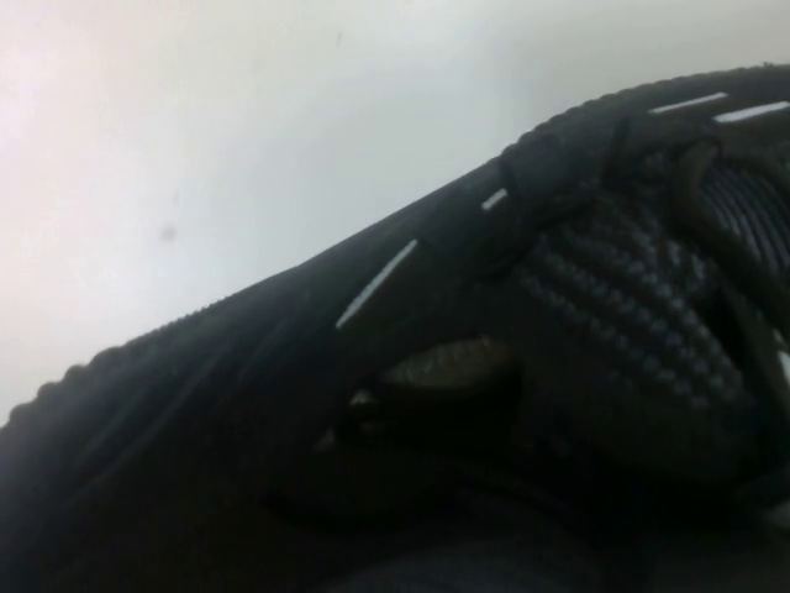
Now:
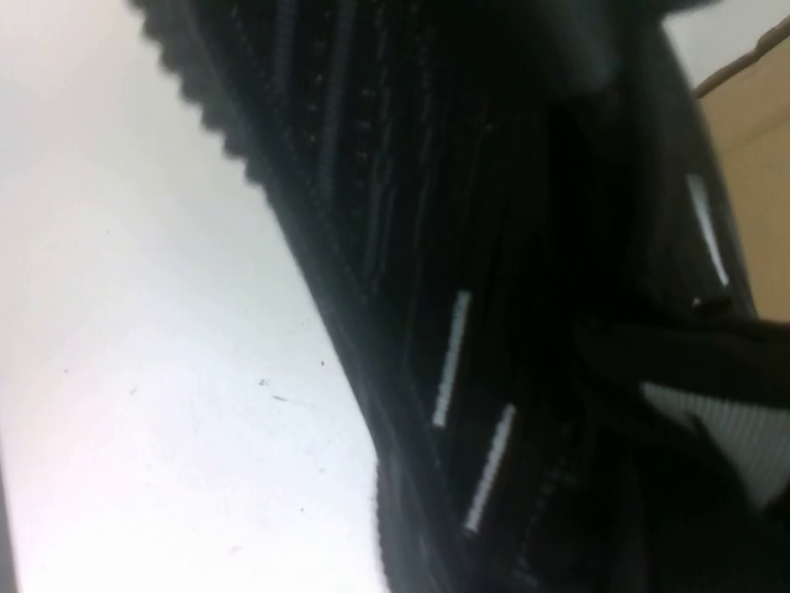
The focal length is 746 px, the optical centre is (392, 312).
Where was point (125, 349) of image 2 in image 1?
out of view
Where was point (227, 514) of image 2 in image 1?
out of view
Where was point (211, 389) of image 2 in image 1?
out of view
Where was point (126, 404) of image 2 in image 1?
out of view
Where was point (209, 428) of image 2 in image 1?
out of view
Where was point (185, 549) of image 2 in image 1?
out of view
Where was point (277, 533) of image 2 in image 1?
out of view
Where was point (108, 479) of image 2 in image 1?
out of view
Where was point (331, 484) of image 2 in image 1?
out of view
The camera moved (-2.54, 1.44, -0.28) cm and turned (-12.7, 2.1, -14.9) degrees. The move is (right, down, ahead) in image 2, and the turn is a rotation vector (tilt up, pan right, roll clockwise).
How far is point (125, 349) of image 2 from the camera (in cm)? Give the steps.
Match in image 1: out of view, so can't triangulate
Estimated depth ≈ 44.2 cm
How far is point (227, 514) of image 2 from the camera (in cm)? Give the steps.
Match in image 1: out of view, so can't triangulate
Estimated depth ≈ 42.6 cm
